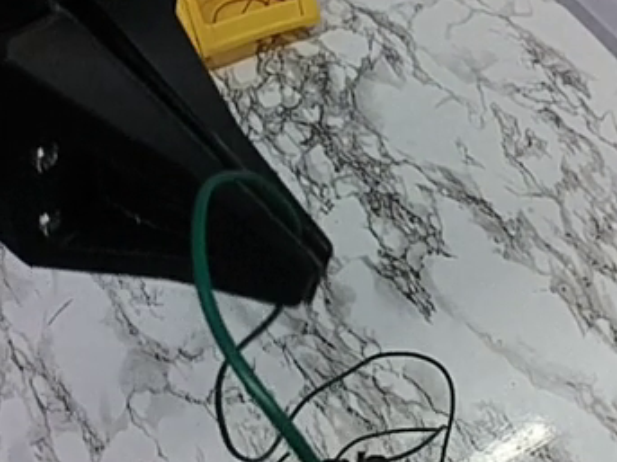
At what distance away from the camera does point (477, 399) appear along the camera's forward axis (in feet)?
1.385

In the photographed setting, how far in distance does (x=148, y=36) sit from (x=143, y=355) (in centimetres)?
36.9

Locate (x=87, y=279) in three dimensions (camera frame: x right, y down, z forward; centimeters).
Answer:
(-18.2, 4.2, 49.1)

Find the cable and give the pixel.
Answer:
[209,302]

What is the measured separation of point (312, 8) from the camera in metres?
0.572

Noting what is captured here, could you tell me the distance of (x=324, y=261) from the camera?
12.7cm

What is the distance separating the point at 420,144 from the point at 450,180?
4.5 centimetres

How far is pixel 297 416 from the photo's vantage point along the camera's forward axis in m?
0.428

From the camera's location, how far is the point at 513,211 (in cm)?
49.2

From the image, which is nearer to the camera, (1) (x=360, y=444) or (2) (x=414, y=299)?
(1) (x=360, y=444)

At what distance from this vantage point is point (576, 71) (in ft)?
1.840

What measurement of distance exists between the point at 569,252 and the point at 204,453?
319mm

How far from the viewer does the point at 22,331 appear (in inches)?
18.55

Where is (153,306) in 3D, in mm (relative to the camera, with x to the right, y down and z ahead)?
(-121, 60, 476)

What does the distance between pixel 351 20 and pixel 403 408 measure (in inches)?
15.41

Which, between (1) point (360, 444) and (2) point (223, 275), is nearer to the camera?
(2) point (223, 275)

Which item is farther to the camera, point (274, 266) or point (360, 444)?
point (360, 444)

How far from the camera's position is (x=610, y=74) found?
0.556 metres
